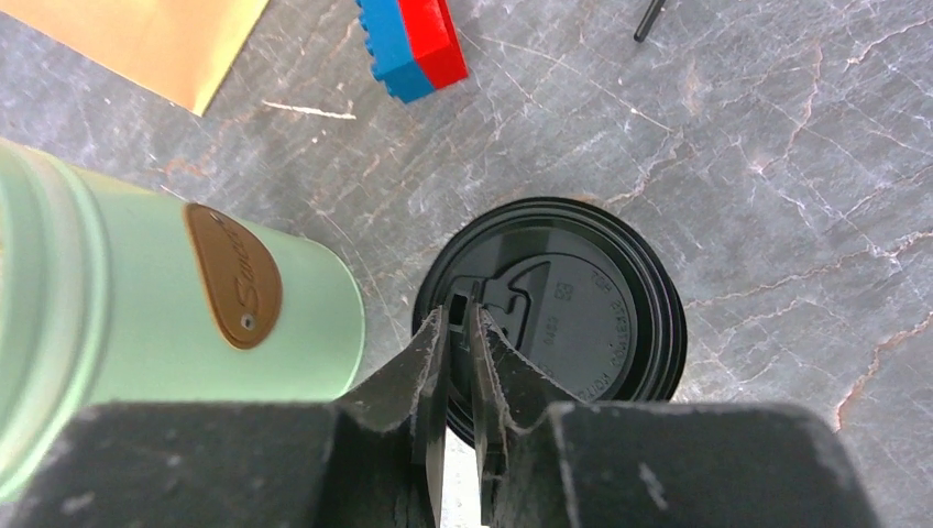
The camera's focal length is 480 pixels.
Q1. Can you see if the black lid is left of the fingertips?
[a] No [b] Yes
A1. a

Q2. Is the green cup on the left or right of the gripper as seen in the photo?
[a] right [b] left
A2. b

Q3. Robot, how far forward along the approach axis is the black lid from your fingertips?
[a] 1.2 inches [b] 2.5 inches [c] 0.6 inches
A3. c

